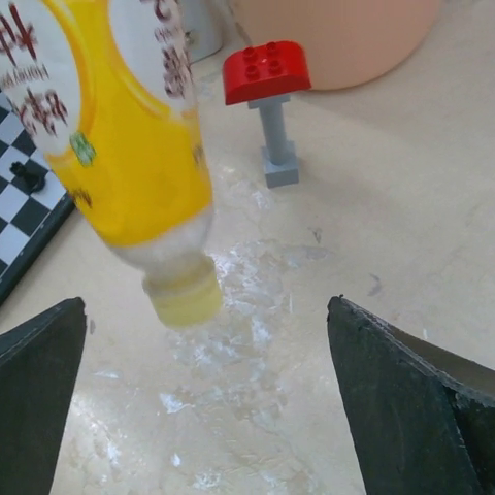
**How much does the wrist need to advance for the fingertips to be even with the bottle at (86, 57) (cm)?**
4.1 cm.

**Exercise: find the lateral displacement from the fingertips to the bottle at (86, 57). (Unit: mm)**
32 mm left.

